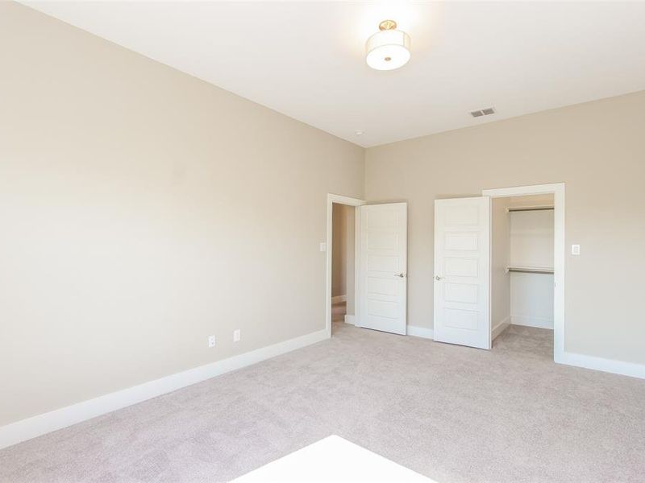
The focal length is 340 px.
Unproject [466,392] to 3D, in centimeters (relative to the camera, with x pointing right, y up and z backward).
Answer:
(138, -145, -323)

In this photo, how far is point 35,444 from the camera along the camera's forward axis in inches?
95.3

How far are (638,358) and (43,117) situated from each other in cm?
594

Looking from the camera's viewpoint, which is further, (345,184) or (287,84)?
(345,184)

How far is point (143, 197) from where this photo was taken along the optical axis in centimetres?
310

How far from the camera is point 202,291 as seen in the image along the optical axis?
11.7 feet

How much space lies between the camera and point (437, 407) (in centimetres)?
293

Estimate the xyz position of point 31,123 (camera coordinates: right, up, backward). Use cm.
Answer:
(-209, 85, -250)

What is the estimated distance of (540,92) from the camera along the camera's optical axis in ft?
12.0

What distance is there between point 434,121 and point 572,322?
303 centimetres

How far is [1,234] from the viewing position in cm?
238

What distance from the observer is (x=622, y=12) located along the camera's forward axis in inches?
94.0

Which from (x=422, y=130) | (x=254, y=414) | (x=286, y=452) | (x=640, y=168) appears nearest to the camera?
(x=286, y=452)

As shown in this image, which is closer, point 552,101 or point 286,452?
point 286,452

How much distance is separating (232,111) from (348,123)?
64.7 inches

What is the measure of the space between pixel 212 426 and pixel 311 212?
9.71ft

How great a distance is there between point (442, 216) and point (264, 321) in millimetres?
2888

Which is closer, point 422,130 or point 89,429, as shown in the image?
point 89,429

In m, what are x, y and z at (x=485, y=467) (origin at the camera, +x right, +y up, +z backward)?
(1.03, -1.43, -2.13)

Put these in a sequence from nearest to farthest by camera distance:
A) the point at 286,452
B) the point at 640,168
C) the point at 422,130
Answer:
1. the point at 286,452
2. the point at 640,168
3. the point at 422,130

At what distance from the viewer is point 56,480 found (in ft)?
6.73

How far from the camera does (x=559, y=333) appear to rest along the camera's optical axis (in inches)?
158

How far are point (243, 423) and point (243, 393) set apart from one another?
0.55m
